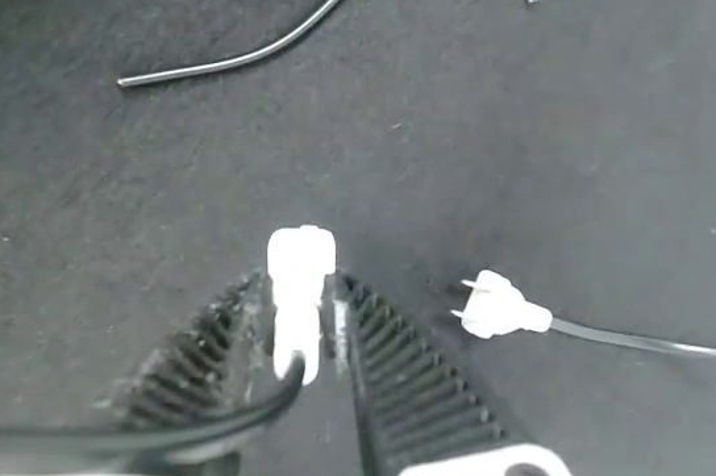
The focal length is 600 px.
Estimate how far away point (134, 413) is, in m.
0.09
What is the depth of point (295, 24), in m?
0.18
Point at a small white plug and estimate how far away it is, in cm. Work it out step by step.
Location: (498, 310)
Opposite edges: (481, 337), (517, 290)
Apparent span = sqrt((517 - 481)^2 + (337 - 290)^2) = 59 px
True span: about 2.3 cm
Distance from the camera = focal length * true span / apparent span = 600 * 2.3 / 59 = 23.4 cm
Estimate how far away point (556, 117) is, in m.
0.22
